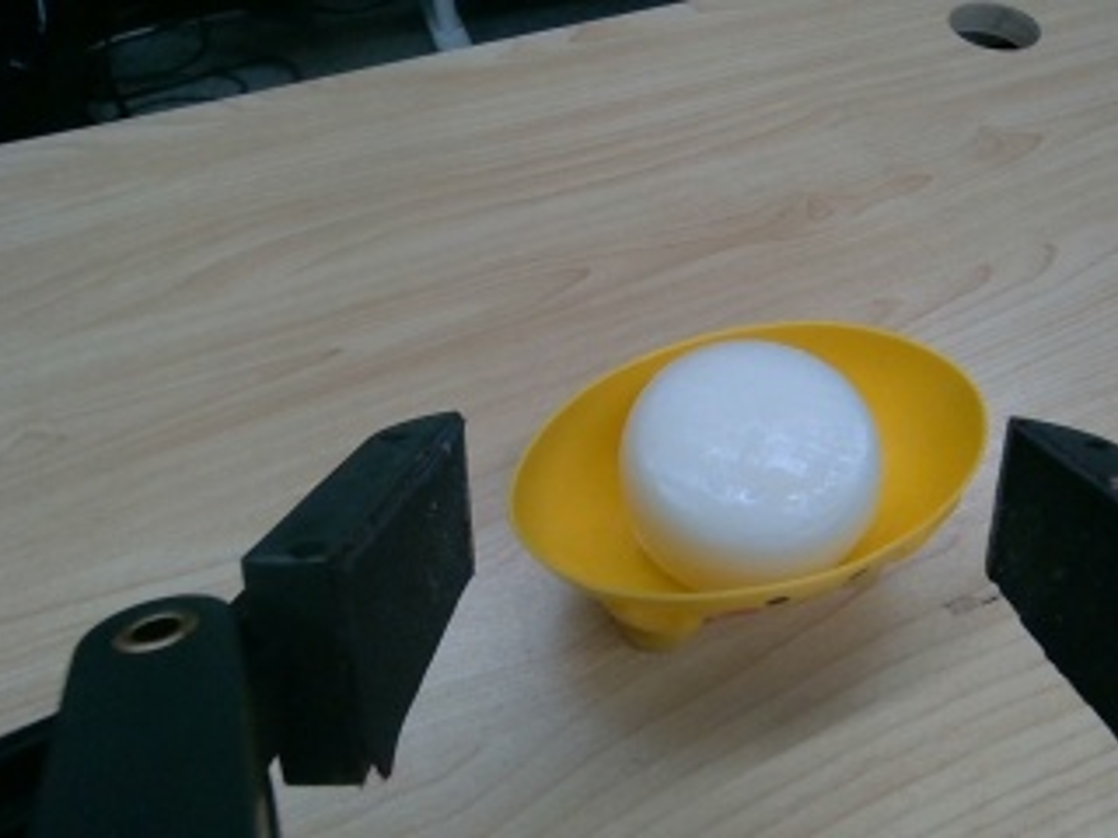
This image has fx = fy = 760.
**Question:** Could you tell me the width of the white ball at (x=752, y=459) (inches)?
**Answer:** 2.5 inches

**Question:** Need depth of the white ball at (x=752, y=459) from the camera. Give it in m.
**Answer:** 0.180 metres

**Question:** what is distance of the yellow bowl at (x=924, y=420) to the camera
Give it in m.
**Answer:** 0.214 metres

